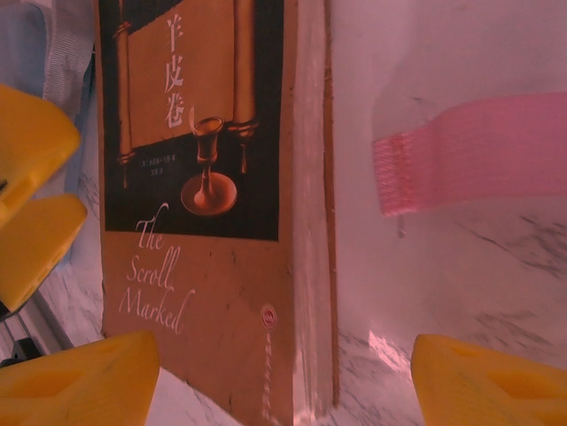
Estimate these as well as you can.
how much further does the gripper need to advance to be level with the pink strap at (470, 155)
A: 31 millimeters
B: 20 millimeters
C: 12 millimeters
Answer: A: 31 millimeters
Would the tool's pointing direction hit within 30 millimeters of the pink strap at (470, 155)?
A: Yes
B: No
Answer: B: No
